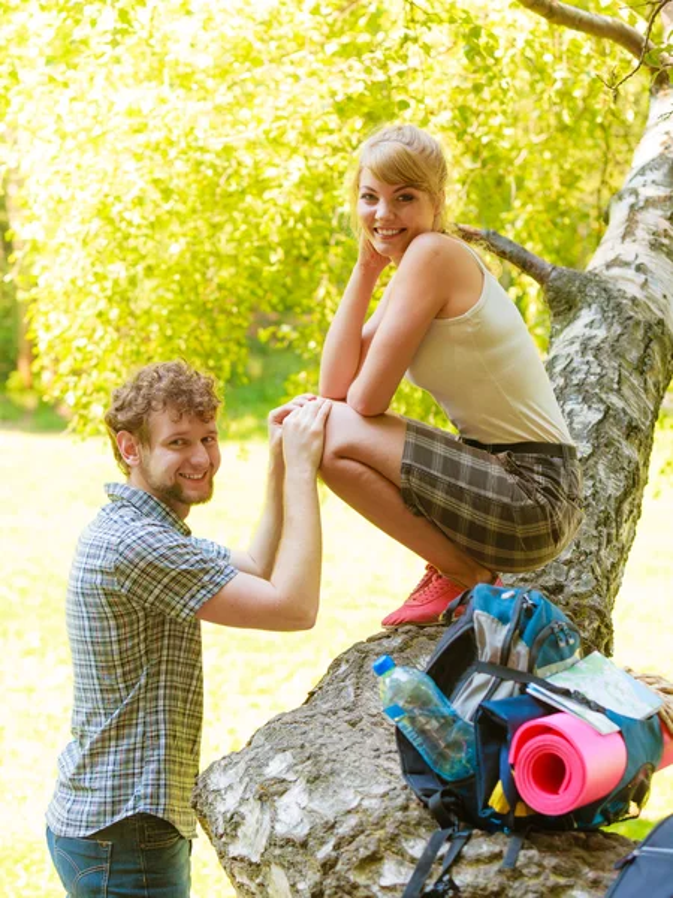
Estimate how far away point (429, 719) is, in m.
3.746
